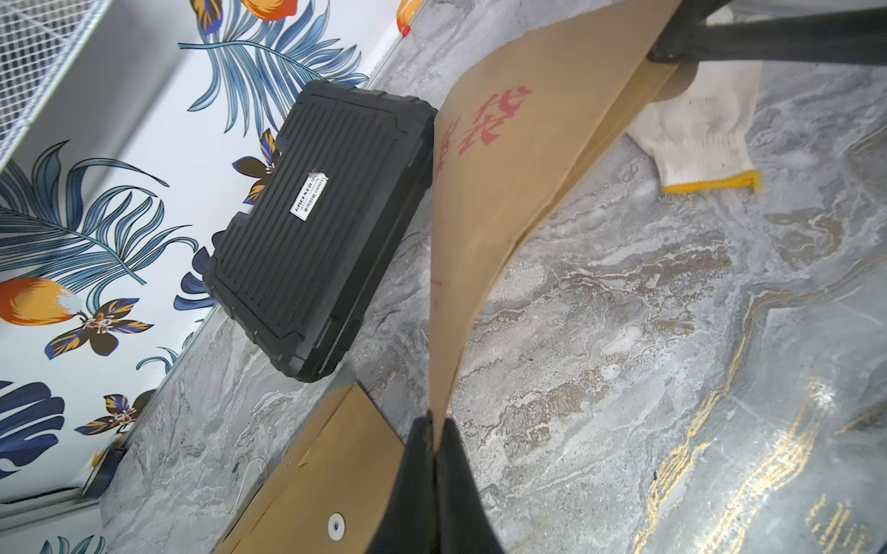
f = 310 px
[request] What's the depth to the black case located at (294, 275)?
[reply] 39.5 cm
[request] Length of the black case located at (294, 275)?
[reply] 34.7 cm
